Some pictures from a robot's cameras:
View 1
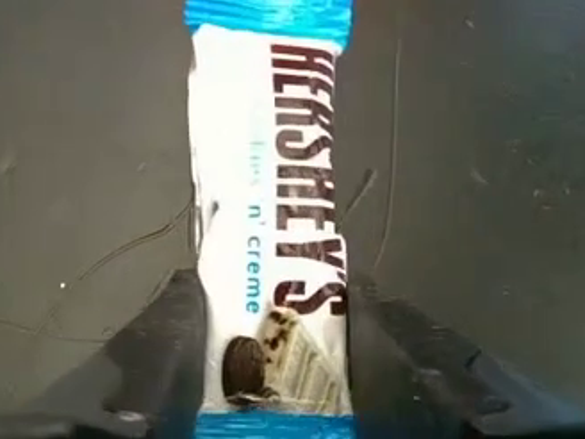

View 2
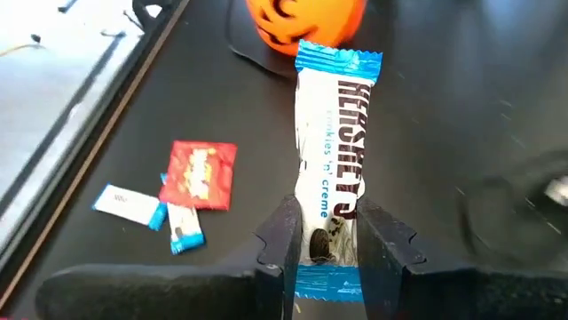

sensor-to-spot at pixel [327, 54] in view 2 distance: 0.126 m.
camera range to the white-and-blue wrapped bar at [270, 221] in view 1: 0.100 m.
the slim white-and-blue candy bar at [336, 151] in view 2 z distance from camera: 0.113 m.
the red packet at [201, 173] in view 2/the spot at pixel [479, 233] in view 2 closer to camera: The spot at pixel [479, 233] in view 2.
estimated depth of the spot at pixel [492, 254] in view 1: 0.108 m.
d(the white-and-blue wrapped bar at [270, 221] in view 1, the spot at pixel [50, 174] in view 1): 0.040 m.
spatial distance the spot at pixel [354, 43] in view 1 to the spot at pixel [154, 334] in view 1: 0.069 m.
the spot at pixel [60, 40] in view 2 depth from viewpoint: 1.946 m.
